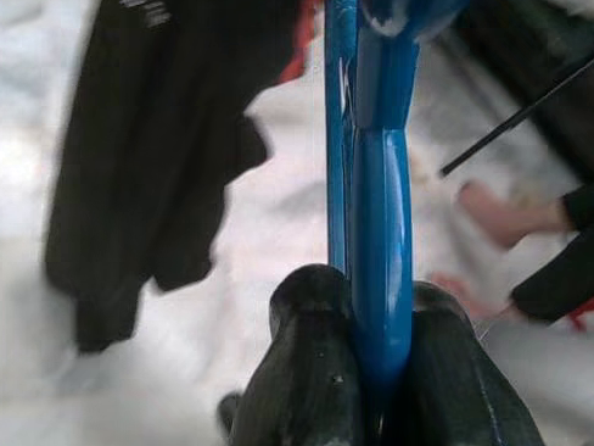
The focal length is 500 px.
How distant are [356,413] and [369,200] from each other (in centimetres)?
3.0

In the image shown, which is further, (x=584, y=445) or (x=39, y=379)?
(x=39, y=379)

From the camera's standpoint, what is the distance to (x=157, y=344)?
2.621ft

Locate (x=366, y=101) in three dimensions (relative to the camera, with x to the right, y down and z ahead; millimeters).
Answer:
(10, -17, 70)

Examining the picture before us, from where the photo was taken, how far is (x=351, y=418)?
0.06 meters

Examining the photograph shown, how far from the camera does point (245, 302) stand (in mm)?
885

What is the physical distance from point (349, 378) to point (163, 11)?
28.5cm

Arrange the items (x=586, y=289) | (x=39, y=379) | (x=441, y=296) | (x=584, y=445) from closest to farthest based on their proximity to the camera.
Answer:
(x=441, y=296)
(x=584, y=445)
(x=39, y=379)
(x=586, y=289)

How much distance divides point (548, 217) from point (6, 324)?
97.6cm

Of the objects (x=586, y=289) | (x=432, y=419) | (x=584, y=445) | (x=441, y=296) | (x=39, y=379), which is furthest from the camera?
(x=586, y=289)

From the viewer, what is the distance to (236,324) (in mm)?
860

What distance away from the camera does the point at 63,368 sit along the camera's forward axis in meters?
0.74

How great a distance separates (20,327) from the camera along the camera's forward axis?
0.73 metres

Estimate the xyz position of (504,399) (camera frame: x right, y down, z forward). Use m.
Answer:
(0.027, 0.023, 0.062)

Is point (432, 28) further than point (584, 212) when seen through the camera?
No

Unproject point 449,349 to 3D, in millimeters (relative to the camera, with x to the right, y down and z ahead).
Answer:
(21, 18, 67)

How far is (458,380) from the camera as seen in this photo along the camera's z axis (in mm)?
63

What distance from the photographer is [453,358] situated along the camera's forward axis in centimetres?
6.6

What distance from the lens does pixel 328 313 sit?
7.4 centimetres

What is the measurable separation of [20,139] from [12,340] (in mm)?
339

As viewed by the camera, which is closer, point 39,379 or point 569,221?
point 39,379

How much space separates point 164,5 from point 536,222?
3.002ft

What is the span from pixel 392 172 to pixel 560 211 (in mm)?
1009
